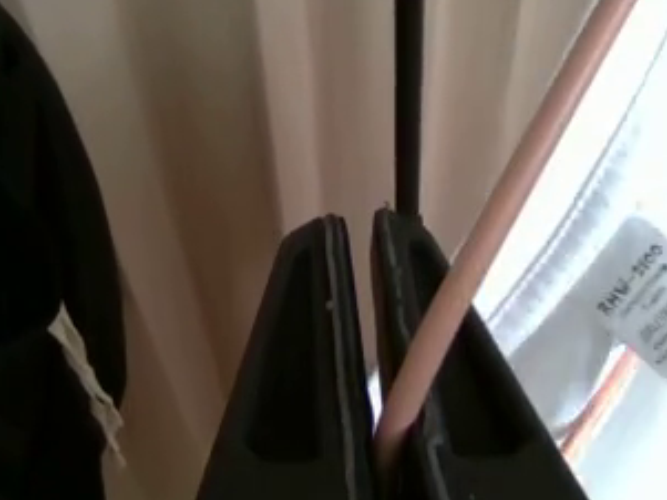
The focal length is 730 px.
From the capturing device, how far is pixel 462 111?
951mm

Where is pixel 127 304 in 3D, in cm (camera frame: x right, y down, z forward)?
(-23.5, 6.3, 80.3)

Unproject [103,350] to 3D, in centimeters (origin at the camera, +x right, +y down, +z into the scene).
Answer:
(-17.1, 7.5, 52.0)

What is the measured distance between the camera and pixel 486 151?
102.9cm

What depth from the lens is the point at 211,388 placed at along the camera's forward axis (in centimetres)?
106.2

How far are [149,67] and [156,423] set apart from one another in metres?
0.506

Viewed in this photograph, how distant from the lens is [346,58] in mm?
777

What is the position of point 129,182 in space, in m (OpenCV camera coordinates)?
(-0.214, -0.070, 0.746)

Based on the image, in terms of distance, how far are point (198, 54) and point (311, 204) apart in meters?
0.269

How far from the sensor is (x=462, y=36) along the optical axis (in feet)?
2.839

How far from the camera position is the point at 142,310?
0.844m

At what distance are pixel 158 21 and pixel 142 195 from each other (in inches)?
7.67

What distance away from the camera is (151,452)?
98.8 cm

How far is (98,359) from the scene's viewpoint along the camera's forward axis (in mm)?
504

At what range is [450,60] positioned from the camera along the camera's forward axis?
2.896 ft
